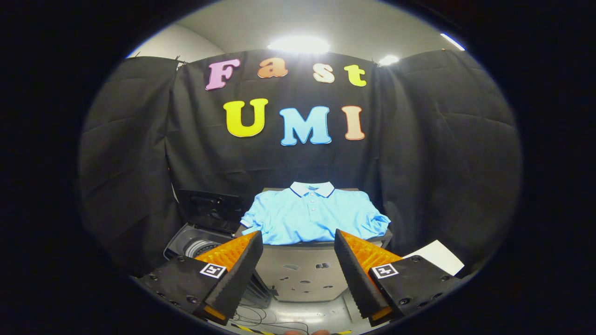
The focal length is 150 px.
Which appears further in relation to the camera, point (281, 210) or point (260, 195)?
point (260, 195)

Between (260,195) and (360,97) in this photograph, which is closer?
(260,195)

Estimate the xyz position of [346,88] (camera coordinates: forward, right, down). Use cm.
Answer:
(93.6, 32.9, -73.4)

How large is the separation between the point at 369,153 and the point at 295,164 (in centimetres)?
57.8

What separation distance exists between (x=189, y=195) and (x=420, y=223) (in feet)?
4.527

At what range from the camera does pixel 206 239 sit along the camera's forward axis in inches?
22.55

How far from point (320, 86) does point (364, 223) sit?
1.039 m

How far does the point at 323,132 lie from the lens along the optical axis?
1021 mm

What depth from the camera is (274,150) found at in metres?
1.029

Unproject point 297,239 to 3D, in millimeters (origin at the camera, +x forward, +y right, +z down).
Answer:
(296, -9, 160)

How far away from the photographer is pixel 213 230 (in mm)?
578

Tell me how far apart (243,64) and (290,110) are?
0.603 metres

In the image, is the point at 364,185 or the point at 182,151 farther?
the point at 364,185

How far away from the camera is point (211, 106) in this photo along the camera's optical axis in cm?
84.7

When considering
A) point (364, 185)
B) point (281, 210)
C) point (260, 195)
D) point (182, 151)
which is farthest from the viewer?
point (364, 185)

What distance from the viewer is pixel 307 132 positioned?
101.2cm

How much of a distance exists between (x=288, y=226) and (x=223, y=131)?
935mm

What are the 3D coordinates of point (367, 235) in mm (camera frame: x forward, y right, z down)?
(301, 150, 162)

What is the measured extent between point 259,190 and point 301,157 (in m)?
0.414

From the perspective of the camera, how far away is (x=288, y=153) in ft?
3.427

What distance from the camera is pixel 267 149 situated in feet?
3.353

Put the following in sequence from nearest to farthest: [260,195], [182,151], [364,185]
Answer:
1. [260,195]
2. [182,151]
3. [364,185]

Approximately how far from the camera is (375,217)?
34.4 cm
